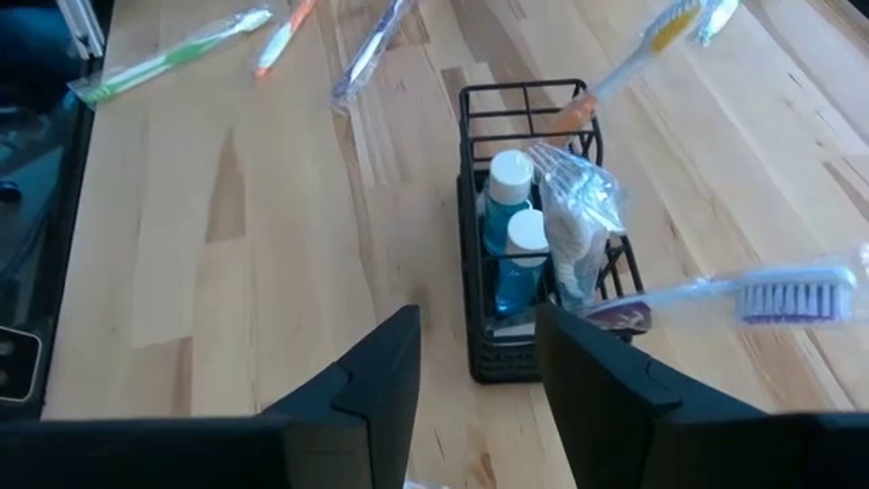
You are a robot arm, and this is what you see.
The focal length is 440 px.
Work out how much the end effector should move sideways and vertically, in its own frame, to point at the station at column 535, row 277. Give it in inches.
right 1.6, then down 1.9

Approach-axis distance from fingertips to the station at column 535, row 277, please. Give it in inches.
4.9

